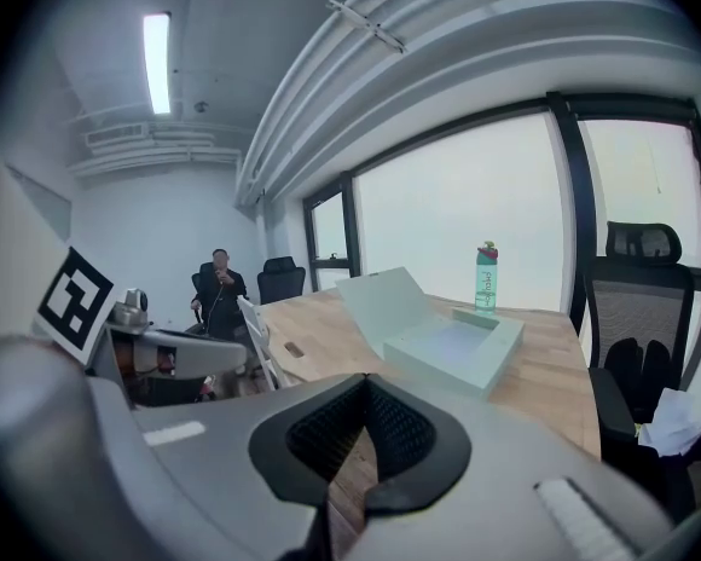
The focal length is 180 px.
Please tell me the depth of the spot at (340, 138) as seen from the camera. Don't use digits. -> One thousand two hundred twenty millimetres.
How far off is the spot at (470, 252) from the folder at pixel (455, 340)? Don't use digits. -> Seven hundred sixty-two millimetres.
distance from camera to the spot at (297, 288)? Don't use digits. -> One thousand eight hundred sixteen millimetres.
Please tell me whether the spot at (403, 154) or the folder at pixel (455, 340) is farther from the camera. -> The spot at (403, 154).
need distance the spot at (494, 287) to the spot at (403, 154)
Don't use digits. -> One thousand one hundred ninety-one millimetres.
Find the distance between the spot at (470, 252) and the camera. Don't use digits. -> Nine hundred fifty-four millimetres.
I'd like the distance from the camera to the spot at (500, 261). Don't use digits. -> Eight hundred twenty millimetres.
